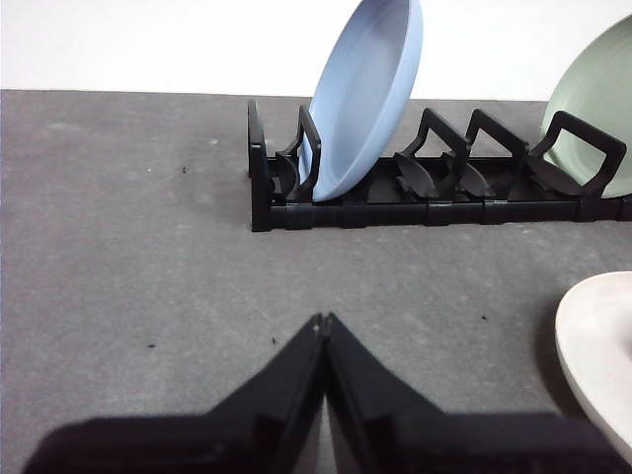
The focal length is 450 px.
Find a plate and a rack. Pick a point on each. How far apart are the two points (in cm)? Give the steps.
Plate: at (367, 79), depth ≈ 41.8 cm
Rack: at (433, 193), depth ≈ 41.6 cm
Gap across the image ≈ 12.2 cm
Depth gap = 41.8 − 41.6 = 0.2 cm
Distance = √(gap across the image² + depth gap²) = √(12.2² + 0.2²) = 12.2 cm
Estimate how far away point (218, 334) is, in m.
0.28
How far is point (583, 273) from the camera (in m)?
0.37
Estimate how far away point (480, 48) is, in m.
0.74
